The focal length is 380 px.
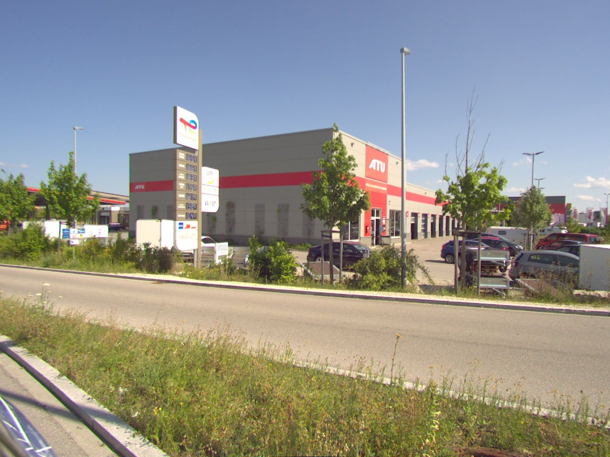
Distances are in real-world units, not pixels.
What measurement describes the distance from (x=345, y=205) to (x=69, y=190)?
1507cm

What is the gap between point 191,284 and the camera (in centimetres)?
1135

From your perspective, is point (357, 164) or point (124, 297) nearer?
point (124, 297)

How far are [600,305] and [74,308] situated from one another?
1166cm

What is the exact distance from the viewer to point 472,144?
10701mm

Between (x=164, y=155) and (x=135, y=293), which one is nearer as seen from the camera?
(x=135, y=293)

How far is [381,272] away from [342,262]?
1998 millimetres

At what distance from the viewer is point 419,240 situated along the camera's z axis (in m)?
51.4

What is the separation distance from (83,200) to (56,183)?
1456 millimetres

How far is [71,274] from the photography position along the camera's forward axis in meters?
15.0

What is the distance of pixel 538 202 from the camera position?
26606 millimetres

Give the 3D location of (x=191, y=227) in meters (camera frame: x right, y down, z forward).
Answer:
(-4.56, -0.04, 15.43)

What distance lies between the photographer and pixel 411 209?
4830cm

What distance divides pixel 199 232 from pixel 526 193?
22954 millimetres

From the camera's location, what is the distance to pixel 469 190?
413 inches

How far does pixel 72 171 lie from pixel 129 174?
74.0 ft

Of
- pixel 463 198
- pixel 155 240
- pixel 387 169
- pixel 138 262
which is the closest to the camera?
pixel 463 198

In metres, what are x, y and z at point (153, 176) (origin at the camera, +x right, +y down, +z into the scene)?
(-15.50, -5.24, 39.46)

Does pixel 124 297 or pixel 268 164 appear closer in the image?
pixel 124 297

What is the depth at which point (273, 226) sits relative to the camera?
102ft

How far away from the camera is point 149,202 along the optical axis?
39.8 meters

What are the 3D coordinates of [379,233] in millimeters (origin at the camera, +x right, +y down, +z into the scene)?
(7279, 465, 36681)

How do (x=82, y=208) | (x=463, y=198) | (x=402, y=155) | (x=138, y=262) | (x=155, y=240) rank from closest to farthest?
(x=463, y=198) → (x=402, y=155) → (x=138, y=262) → (x=82, y=208) → (x=155, y=240)
